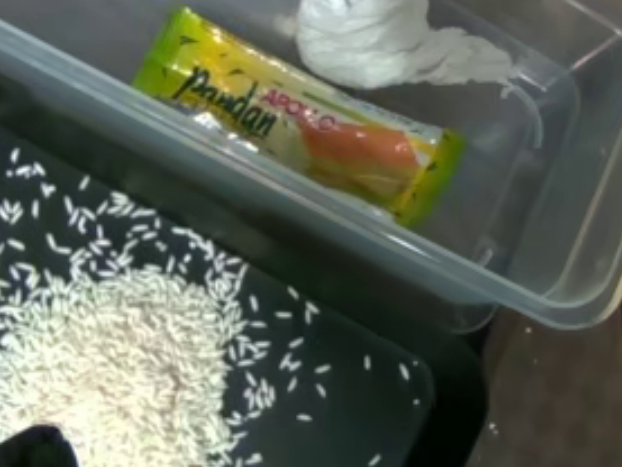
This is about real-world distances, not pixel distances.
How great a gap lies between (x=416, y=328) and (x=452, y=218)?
53mm

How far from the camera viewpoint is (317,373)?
31.0 cm

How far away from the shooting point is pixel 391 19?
297 mm

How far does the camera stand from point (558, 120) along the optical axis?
33.1 cm

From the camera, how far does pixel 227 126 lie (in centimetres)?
31.0

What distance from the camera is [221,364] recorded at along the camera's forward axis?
0.31 m

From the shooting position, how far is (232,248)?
1.025 feet

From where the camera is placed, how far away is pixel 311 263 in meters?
0.31

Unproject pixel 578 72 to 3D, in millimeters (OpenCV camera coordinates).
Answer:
(121, -73, 315)

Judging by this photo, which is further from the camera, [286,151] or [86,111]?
[286,151]

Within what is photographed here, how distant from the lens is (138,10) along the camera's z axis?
0.33 meters

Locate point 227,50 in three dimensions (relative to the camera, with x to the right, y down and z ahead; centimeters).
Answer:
(-3.3, -7.5, 30.4)

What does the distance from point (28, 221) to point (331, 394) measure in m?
0.14

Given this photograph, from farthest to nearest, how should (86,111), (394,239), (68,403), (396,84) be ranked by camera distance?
(396,84), (68,403), (86,111), (394,239)

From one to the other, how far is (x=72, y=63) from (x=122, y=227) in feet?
0.34

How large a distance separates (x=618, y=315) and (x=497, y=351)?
0.06 metres

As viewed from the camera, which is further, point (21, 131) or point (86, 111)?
point (21, 131)

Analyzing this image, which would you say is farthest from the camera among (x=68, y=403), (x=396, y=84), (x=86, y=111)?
(x=396, y=84)

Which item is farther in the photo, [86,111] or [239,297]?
[239,297]

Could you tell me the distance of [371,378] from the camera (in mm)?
313

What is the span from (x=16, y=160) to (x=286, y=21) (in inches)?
5.03

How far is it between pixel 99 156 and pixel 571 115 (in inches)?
8.19

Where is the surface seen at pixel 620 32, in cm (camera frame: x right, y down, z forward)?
(12.2, -7.9, 27.1)
